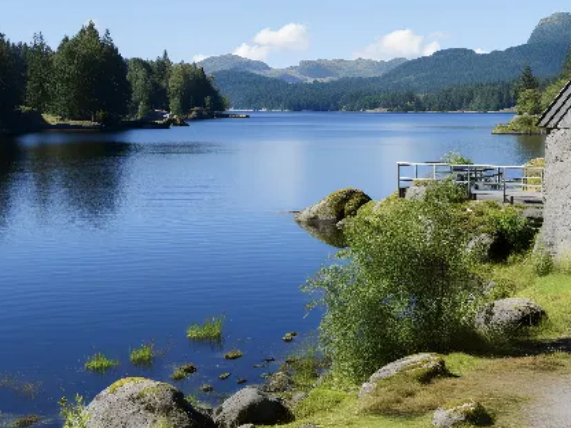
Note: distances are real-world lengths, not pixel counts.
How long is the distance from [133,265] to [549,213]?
73.8 feet

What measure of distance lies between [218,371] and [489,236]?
1883 centimetres

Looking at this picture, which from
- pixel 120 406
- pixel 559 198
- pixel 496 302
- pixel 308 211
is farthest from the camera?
pixel 308 211

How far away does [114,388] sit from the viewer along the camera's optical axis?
20.0m

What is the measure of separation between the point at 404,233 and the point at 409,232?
0.22 m

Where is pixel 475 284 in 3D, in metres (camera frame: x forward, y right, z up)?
(26.47, 6.12, -2.27)

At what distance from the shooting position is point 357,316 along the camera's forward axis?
24685 mm

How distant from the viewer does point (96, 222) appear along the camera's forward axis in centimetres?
6135

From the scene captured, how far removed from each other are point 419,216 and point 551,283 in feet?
41.3

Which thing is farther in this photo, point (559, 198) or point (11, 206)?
point (11, 206)

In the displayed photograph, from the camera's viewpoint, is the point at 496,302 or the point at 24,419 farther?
the point at 496,302

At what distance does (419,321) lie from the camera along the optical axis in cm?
2551

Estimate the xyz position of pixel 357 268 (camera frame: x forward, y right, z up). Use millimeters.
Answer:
(25358, 2221, -1671)

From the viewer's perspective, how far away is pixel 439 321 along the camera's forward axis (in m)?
25.6

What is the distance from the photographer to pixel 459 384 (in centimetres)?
2168

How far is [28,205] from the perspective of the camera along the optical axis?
69.2 metres

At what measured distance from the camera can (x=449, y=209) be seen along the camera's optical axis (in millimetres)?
26147

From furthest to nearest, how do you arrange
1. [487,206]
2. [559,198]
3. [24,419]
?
[487,206] → [559,198] → [24,419]

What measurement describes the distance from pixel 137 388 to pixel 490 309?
13.1 m

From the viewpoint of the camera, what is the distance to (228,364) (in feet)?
97.6

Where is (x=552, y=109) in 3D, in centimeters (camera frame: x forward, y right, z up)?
(3725, 1211, 476)

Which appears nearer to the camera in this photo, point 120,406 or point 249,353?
point 120,406

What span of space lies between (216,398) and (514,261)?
20.6 m
